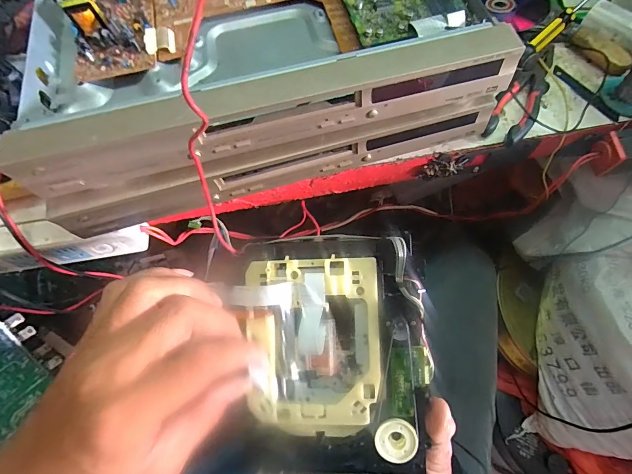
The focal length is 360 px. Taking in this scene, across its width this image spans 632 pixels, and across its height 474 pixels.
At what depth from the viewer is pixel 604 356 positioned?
0.45 meters

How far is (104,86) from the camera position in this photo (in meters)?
0.37

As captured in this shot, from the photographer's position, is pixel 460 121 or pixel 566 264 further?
pixel 566 264

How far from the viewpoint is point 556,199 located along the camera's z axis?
556mm

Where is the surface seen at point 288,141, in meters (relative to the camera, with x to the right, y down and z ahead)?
(-0.023, -0.085, 0.326)

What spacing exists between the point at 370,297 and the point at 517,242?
0.46 meters

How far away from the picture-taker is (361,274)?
9.62 inches

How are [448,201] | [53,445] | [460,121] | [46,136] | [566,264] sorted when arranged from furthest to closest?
[448,201], [566,264], [460,121], [46,136], [53,445]

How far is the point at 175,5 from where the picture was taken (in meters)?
0.40

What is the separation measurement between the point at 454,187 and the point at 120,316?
2.006 feet

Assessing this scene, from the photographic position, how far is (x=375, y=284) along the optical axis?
24.0cm

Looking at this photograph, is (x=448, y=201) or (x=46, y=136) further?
(x=448, y=201)

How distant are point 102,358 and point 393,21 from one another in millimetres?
357

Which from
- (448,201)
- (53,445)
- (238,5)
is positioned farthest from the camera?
(448,201)

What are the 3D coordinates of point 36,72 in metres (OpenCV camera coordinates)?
(-0.253, -0.151, 0.361)

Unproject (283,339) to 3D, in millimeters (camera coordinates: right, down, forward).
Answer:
(-21, 72, 260)

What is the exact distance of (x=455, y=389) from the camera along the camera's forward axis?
1.426 ft

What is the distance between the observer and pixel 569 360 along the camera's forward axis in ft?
1.66

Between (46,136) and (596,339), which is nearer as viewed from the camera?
(46,136)

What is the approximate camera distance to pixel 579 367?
48.9 centimetres

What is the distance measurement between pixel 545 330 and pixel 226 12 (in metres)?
0.62

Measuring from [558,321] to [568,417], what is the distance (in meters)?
0.15
